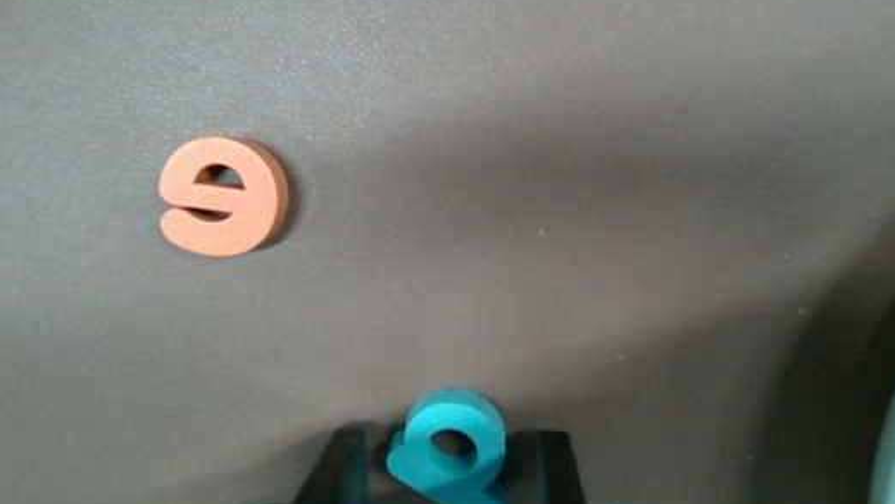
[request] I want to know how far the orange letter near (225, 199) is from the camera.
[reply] ~141 mm
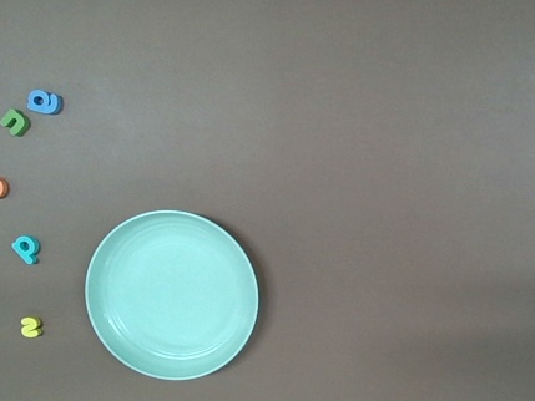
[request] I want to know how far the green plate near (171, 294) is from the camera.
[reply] ~570 mm
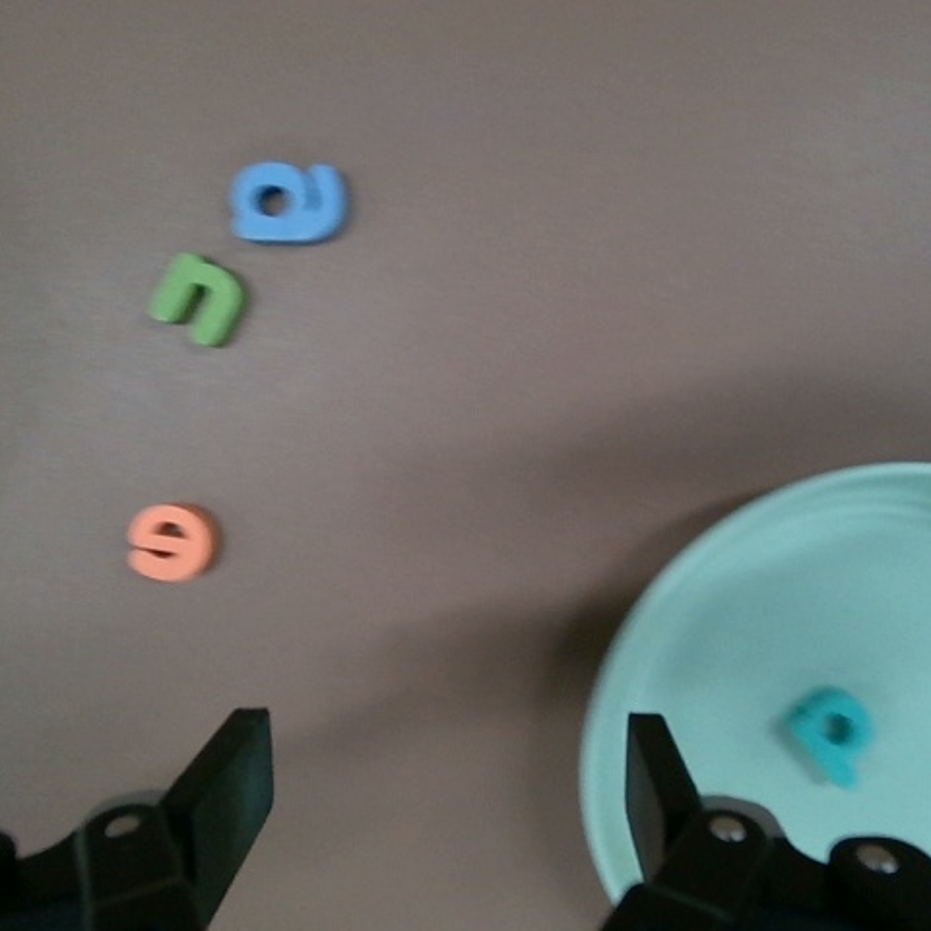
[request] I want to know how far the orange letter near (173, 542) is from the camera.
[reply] ~246 mm
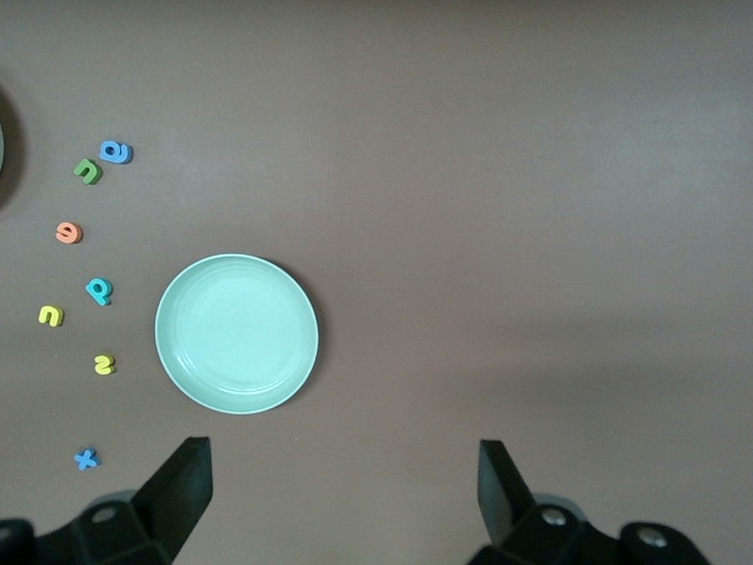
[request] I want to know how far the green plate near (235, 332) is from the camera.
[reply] ~570 mm
